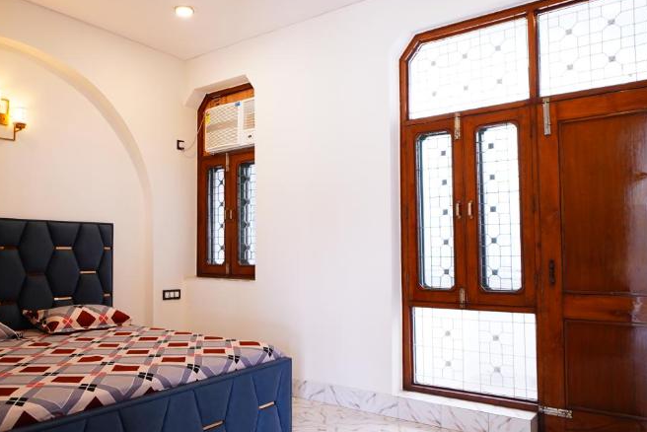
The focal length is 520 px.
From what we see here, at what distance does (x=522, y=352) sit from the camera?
360 cm

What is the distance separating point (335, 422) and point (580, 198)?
219cm

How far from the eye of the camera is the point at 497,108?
147 inches

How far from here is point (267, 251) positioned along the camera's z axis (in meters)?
4.62

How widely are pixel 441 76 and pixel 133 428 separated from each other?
3.20 metres

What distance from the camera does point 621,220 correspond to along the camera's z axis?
3326 mm

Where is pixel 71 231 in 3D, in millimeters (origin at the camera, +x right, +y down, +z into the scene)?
(-2134, 128, 4129)

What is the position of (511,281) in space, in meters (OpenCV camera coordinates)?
(1.24, 0.45, 3.66)

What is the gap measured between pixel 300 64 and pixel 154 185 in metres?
1.79

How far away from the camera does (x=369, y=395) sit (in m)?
3.94

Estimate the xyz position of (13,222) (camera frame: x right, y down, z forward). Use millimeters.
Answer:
(-2407, 48, 3733)

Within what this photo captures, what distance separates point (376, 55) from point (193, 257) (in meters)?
2.68

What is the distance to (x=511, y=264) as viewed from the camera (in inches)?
144

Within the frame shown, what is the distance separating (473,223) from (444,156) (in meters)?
0.55

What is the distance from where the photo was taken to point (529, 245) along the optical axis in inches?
141

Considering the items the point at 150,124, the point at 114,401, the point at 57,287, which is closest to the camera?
the point at 114,401

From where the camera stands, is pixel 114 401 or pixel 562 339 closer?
pixel 114 401

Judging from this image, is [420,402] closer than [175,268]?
Yes

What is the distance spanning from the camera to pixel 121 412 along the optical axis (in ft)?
7.33

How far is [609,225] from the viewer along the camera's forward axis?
336cm

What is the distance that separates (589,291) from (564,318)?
0.22m

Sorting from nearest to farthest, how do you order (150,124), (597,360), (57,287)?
(597,360) → (57,287) → (150,124)

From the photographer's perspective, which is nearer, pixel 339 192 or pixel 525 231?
pixel 525 231
